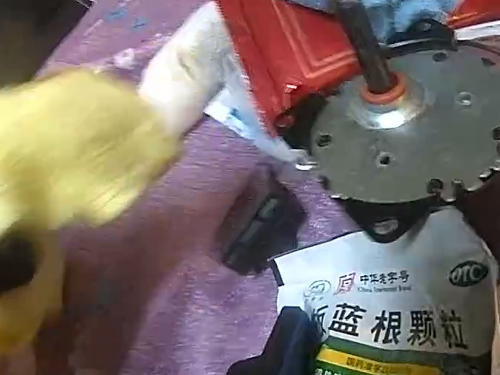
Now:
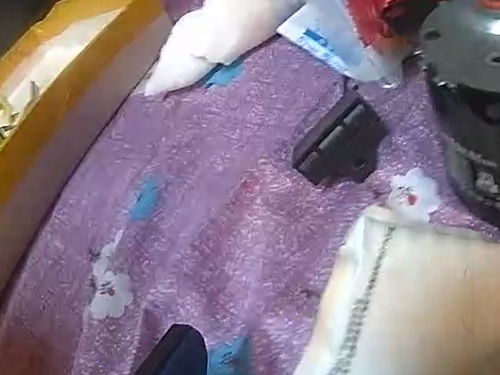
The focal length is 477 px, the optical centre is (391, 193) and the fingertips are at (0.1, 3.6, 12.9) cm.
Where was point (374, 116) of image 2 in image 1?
[292, 201]
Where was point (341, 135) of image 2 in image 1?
[261, 228]
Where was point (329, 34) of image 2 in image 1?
[251, 113]
